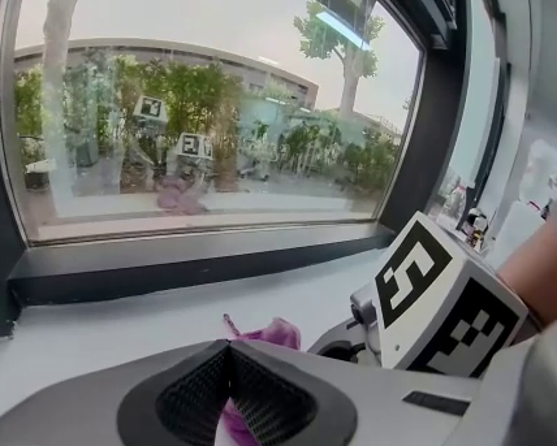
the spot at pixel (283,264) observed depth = 351 millimeters
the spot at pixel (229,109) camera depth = 284 millimeters
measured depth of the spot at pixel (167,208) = 284 millimeters
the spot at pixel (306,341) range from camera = 241 millimeters
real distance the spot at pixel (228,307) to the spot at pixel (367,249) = 425 millimeters
